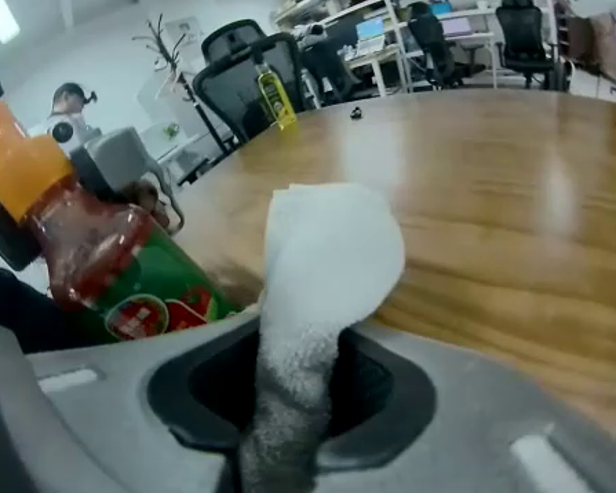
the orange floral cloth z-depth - Orange floral cloth not visible.
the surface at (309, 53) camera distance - 1.521 metres.
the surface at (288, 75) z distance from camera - 0.749 metres.
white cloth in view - True.
